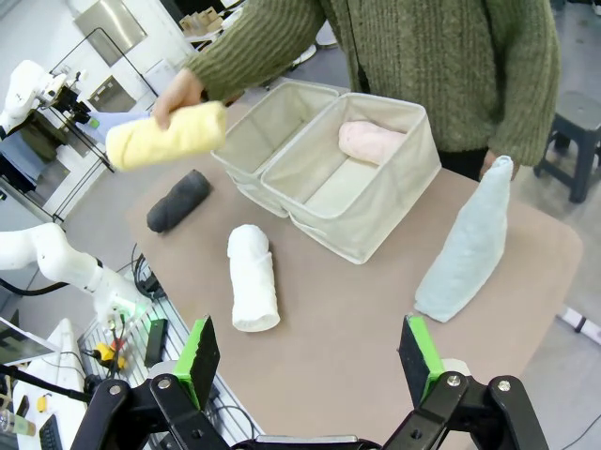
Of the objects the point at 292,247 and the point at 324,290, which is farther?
the point at 292,247

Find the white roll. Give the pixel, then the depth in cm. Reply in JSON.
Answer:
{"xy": [254, 290], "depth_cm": 59.1}

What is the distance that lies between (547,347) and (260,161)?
128.9 cm

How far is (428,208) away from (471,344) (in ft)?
0.88

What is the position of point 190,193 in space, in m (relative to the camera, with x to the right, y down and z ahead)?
(-0.302, -0.110, 0.893)

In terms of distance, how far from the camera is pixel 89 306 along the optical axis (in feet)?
8.41

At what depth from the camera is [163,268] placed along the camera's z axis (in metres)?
0.85

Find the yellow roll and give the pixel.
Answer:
[167,134]

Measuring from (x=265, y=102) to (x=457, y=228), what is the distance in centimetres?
59.2

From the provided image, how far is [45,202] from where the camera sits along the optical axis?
3.62 metres

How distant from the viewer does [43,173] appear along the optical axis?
11.368 ft

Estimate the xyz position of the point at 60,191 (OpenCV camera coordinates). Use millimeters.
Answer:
(-3183, -561, 3707)

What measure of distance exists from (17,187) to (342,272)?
4537 millimetres

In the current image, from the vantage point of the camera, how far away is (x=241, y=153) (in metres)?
0.85

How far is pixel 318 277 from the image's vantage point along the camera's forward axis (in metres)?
0.64

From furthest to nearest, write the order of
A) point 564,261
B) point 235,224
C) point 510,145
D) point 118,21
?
point 118,21 → point 235,224 → point 510,145 → point 564,261

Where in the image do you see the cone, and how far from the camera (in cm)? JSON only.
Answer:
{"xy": [467, 246], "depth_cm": 42.7}

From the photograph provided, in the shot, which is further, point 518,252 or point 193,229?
point 193,229

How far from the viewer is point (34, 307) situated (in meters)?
3.16

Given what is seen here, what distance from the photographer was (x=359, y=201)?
0.52 metres
